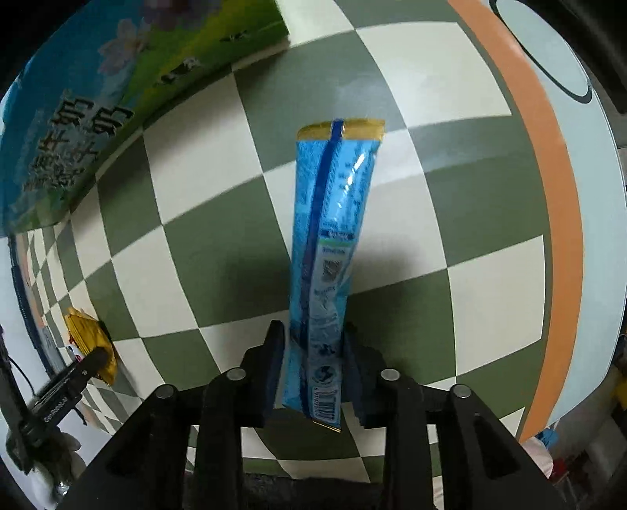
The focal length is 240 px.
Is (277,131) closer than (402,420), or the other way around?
(402,420)

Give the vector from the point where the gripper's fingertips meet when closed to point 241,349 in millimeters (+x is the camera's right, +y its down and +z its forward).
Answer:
(-49, 20, 23)

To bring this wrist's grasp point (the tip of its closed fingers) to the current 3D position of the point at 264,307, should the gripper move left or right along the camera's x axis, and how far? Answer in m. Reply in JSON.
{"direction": "left", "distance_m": 0.029}

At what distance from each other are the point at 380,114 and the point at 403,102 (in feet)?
0.053

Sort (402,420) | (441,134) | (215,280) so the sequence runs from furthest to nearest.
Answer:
1. (215,280)
2. (441,134)
3. (402,420)

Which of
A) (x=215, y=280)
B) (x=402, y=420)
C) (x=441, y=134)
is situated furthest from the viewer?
(x=215, y=280)

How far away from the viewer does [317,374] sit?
119 mm

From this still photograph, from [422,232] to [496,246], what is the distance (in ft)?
0.159

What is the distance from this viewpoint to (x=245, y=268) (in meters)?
0.138

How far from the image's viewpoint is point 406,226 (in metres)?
0.117

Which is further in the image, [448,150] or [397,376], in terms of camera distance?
[448,150]

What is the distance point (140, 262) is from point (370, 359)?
0.175 m

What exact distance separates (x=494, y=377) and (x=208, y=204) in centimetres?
22.8

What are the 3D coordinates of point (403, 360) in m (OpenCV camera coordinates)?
(0.056, 0.058, 0.134)

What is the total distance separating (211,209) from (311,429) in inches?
6.96

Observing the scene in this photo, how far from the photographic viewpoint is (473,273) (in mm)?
115

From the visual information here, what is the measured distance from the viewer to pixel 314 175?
97mm

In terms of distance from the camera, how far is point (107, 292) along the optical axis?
6.81 inches

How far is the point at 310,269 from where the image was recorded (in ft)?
0.341

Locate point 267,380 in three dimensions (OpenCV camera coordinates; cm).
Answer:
(-1.5, 3.7, 7.3)

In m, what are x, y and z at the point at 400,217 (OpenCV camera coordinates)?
(0.046, -0.025, 0.116)

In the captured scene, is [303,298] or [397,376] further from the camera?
[303,298]

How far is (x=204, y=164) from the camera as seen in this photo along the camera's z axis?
0.421ft

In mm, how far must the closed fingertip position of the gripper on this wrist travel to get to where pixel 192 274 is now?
87

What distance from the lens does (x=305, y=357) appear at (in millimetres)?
117

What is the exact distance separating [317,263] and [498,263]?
0.106 metres

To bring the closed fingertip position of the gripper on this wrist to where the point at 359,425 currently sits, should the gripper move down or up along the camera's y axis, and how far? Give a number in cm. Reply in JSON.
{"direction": "down", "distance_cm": 8.3}
